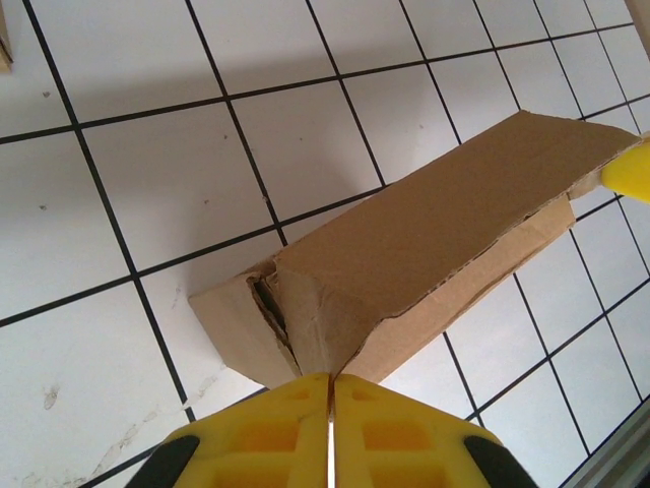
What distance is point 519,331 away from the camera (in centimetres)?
36.4

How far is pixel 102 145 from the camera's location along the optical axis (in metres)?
0.252

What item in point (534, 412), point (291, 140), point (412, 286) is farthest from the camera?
point (534, 412)

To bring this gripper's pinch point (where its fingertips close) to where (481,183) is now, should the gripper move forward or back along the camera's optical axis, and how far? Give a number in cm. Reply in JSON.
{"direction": "forward", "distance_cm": 4.5}

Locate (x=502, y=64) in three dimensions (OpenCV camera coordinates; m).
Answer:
(0.189, -0.192, 0.421)

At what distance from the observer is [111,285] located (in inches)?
9.49

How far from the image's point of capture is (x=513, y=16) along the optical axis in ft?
1.454

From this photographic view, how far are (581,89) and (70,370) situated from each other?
57.1 cm

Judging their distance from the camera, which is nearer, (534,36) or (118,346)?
(118,346)

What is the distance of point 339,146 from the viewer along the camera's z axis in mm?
323

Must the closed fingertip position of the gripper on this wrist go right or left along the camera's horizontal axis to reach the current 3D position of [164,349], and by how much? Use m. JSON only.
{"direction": "left", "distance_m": 0.099}

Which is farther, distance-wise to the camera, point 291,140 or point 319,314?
point 291,140

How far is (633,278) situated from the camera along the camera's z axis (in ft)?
1.464

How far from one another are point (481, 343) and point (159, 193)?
28.3 centimetres

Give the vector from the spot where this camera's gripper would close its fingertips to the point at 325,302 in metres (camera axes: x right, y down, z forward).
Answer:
(-0.001, -0.020, 0.008)

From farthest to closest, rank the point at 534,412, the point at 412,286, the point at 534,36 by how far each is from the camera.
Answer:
the point at 534,36, the point at 534,412, the point at 412,286

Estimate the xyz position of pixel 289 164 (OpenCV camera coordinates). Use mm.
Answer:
(-25, -62, 302)

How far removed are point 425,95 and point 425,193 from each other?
26.6cm

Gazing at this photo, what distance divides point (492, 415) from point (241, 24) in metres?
0.374

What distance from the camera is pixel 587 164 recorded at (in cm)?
13.8

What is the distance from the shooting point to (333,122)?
0.324 metres

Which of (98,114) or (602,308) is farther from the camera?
(602,308)

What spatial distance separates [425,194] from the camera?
0.455ft

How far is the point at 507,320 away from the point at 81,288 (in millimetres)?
336

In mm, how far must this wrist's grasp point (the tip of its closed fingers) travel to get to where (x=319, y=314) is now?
20

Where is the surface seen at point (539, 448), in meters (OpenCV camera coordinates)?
(0.190, 0.178, 0.349)

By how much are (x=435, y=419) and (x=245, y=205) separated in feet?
0.767
